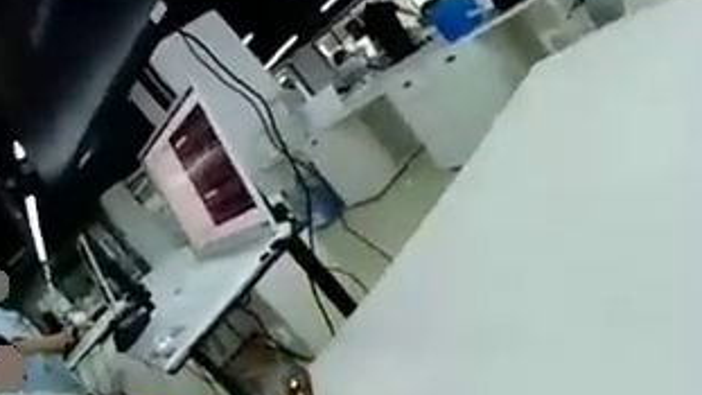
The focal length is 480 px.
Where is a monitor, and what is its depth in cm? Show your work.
Position in the image: (188, 163)
Edge pixels: (165, 123), (237, 238)
Span in pixels = √((237 − 165)² + (238 − 123)²) = 136 px
Real span ≈ 22.4 cm
Distance from the camera = focal length × real span ÷ span in pixels = 480 × 22.4 ÷ 136 = 79.1 cm
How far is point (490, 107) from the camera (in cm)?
248.4
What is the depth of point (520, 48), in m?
2.380
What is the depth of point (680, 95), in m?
0.423
